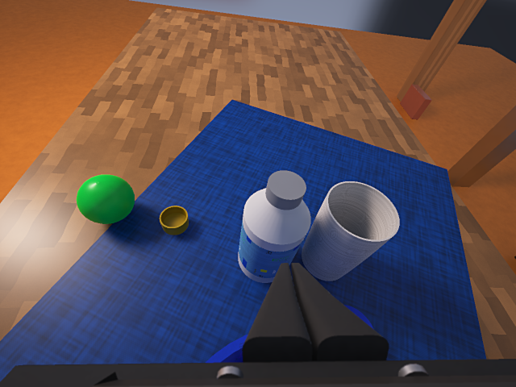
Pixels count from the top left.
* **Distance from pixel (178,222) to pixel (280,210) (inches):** 6.3
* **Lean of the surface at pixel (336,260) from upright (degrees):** 2
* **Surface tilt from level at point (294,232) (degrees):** 56
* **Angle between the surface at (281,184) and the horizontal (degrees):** 0
